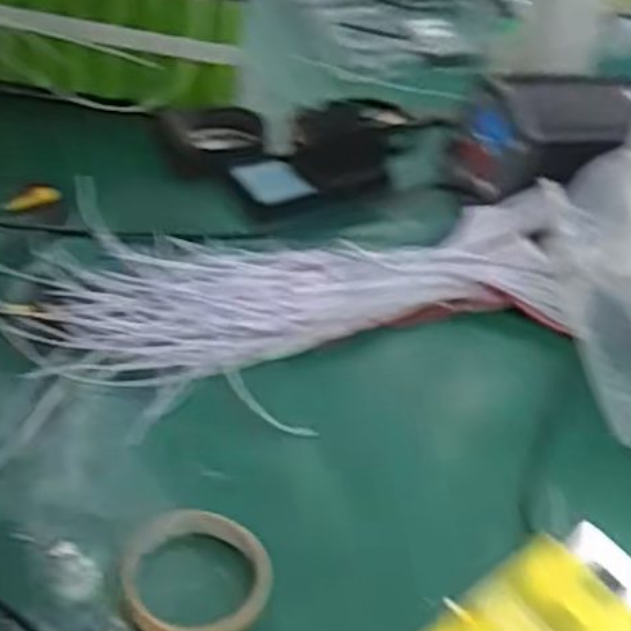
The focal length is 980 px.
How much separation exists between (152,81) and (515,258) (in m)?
0.352

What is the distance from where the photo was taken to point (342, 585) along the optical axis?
2.307ft

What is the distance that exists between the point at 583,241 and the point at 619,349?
0.307 feet

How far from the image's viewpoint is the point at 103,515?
623 millimetres

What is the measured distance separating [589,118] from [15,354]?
55.6 centimetres

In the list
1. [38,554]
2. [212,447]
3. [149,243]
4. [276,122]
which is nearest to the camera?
[38,554]

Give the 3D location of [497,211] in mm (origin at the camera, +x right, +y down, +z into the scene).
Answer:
(160, -91, 858)

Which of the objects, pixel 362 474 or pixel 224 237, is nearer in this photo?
pixel 362 474

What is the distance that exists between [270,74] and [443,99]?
7.45 inches

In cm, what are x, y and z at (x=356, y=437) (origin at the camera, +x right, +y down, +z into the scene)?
(3.0, 8.9, 72.4)

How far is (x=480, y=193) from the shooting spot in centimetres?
87.1

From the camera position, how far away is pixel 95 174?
82.8 centimetres

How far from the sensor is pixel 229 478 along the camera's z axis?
0.666m

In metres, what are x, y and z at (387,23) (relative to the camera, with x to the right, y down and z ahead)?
(0.086, -0.350, 1.163)

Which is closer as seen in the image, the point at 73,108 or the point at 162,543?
the point at 162,543

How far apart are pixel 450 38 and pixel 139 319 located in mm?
577

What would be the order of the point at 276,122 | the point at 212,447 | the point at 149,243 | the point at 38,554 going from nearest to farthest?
the point at 38,554
the point at 212,447
the point at 149,243
the point at 276,122

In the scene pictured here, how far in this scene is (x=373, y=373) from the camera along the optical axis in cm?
75.4

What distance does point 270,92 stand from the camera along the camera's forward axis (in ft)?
3.454

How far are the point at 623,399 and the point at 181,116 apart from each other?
1.514ft

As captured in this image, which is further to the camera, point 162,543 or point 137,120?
point 137,120

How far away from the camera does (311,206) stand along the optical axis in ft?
2.813

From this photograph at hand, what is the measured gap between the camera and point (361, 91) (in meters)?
1.057
